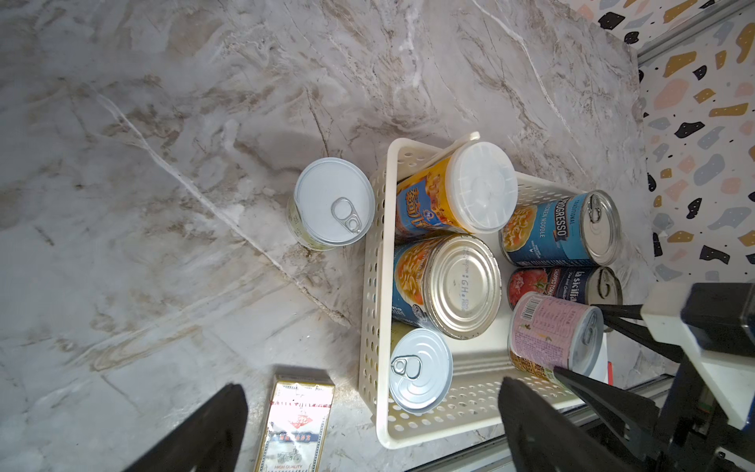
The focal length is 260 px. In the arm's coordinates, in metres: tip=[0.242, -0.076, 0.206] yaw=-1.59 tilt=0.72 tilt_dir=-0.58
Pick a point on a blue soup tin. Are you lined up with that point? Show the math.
Blue soup tin: pixel (559, 229)
Where the gripper would land if it went straight down: (291, 321)
Offset right in the image ≈ 0.293 m
Offset up in the image ≈ 0.096 m
Image right, in the arm's axes = (cos(yaw), sin(yaw)) = (cos(-1.59), sin(-1.59)) = (-0.019, -1.000)
Image up, in the arm's axes = (-sin(yaw), cos(yaw)) = (1.000, -0.019)
Move = offset right · image right + offset up · image up = 0.293 · (-0.019, -1.000) + 0.096 · (1.000, -0.019) = (0.090, -0.295) m
Target = tip + move = (0.242, -0.076) + (0.090, -0.295) = (0.332, -0.371) m
Distance to move = √(0.090² + (-0.295)²) = 0.308 m
Lined up (within 0.02 m)? 0.308 ≥ 0.02, so no
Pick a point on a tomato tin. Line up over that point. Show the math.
Tomato tin: pixel (571, 284)
Where the gripper would land if it went straight down: (291, 321)
Offset right in the image ≈ 0.312 m
Offset up in the image ≈ 0.034 m
Image right, in the arm's axes = (cos(yaw), sin(yaw)) = (cos(-1.59), sin(-1.59)) = (-0.019, -1.000)
Image up, in the arm's axes = (-sin(yaw), cos(yaw)) = (1.000, -0.019)
Move = offset right · image right + offset up · image up = 0.312 · (-0.019, -1.000) + 0.034 · (1.000, -0.019) = (0.028, -0.313) m
Target = tip + move = (0.242, -0.076) + (0.028, -0.313) = (0.270, -0.389) m
Distance to move = √(0.028² + (-0.313)²) = 0.314 m
Lined up before moving (within 0.02 m)? 0.314 ≥ 0.02, so no
